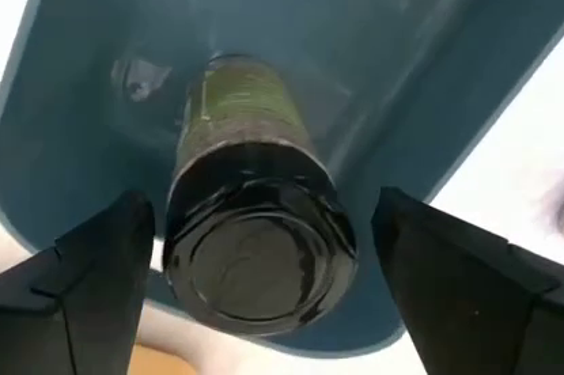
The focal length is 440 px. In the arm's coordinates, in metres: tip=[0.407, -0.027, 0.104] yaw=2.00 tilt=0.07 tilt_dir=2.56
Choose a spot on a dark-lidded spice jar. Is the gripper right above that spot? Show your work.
Dark-lidded spice jar: pixel (258, 239)
Spot straight below the gripper: (262, 211)
Gap right in the image: about -0.003 m
Gap up in the image: about 0.005 m (measured parallel to the ground, though from here the point appears below the landing spot)
Image right, in the arm's axes = (cos(yaw), sin(yaw)) = (cos(2.00), sin(2.00)) = (-0.416, 0.909)
Image up, in the arm's axes = (-sin(yaw), cos(yaw)) = (-0.909, -0.416)
Move = gap right * image right + gap up * image up = -0.003 * (-0.416, 0.909) + 0.005 * (-0.909, -0.416) = (-0.003, -0.005) m
Target = tip + move = (0.407, -0.027) + (-0.003, -0.005) = (0.404, -0.032) m
Distance to move = sqrt((-0.003)^2 + (-0.005)^2) = 0.006 m
Lined up (within 0.02 m)? 0.006 < 0.02, so yes
